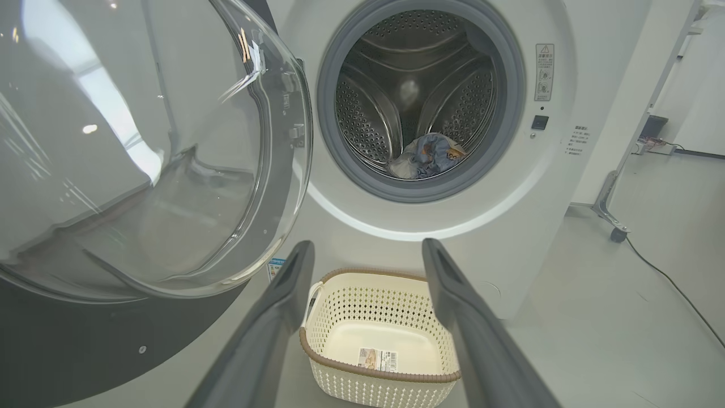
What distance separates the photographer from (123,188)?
19.4 cm

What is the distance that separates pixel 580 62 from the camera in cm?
36.4

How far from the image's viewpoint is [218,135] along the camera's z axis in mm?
284

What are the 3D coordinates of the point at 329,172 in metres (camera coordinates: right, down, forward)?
(-0.059, -0.084, 0.503)

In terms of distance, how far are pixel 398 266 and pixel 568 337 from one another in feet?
1.476

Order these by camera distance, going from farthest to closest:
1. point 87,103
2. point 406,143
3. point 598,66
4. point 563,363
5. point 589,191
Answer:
point 589,191, point 406,143, point 563,363, point 598,66, point 87,103

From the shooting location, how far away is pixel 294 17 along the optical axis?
384 millimetres

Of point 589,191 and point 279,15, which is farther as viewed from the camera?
point 589,191

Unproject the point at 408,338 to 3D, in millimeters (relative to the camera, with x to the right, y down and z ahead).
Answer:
(100, 258, 594)

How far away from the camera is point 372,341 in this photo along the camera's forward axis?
58.1 centimetres

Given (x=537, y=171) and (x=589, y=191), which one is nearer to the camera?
(x=537, y=171)

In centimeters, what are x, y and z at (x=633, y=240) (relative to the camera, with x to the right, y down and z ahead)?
(105.3, 8.4, 102.9)

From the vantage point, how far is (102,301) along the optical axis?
0.665 ft

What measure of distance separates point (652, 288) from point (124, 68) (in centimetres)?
125.1

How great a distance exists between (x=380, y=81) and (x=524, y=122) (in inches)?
17.03

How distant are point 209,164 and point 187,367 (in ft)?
1.469

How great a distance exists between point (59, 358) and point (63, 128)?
0.520ft

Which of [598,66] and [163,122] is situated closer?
[163,122]

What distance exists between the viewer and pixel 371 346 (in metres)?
0.569

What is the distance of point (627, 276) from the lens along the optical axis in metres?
0.841

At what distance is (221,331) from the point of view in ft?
1.936

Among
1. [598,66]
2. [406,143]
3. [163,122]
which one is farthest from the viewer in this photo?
[406,143]

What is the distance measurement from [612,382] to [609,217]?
0.778m
